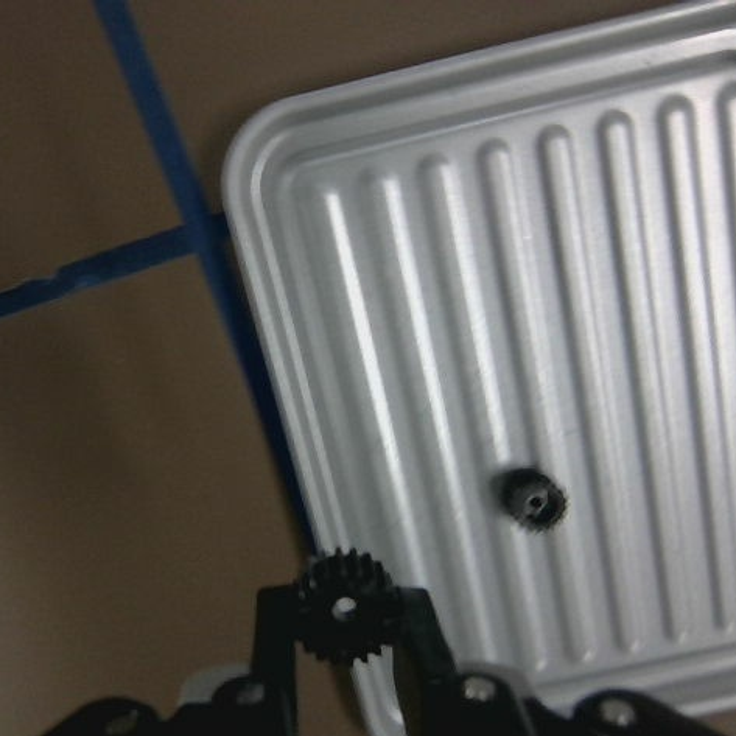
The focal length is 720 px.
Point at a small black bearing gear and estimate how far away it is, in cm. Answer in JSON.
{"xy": [346, 595], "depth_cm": 14.9}
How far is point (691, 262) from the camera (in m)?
0.242
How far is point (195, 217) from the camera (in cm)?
23.8
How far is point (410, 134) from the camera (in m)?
0.230
